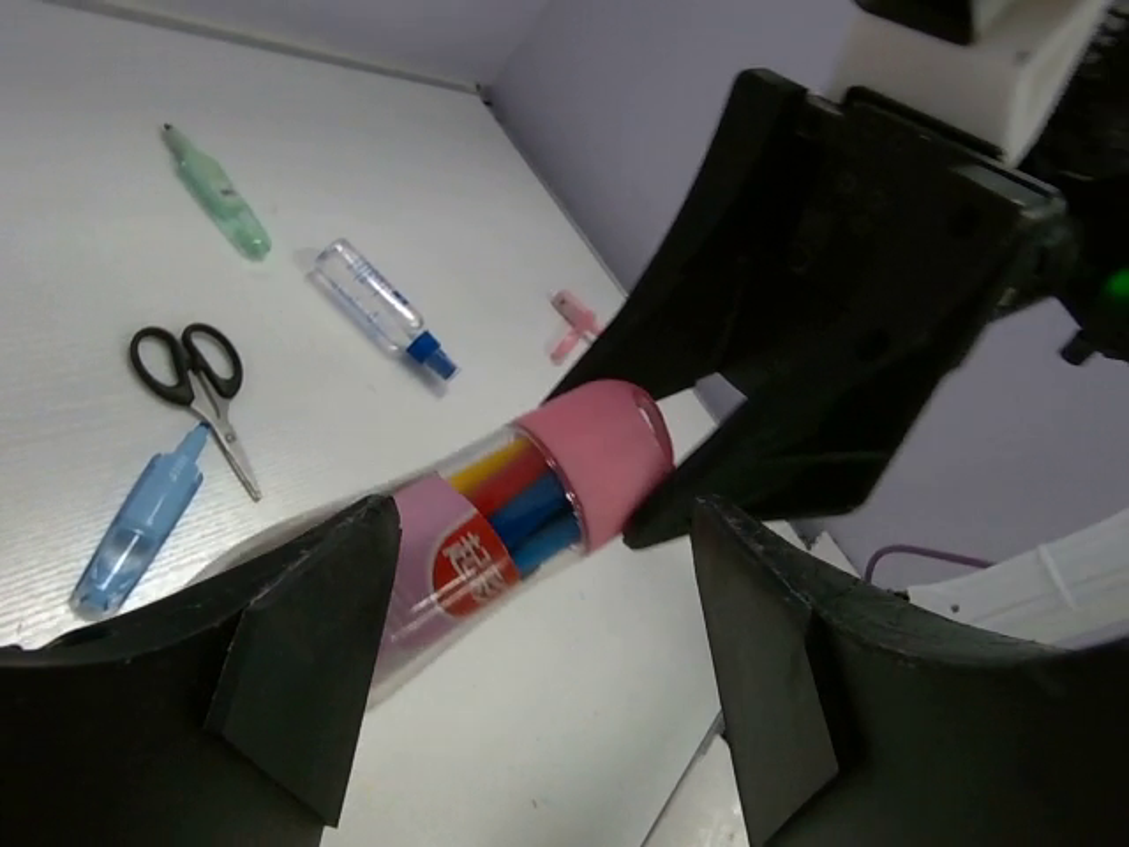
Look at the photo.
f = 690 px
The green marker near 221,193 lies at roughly 19 inches from the camera.
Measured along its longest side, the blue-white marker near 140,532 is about 4 inches.
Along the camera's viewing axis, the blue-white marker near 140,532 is 13 inches out.
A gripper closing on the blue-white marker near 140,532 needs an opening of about 1 inch.
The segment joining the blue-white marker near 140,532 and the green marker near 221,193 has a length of 10 inches.
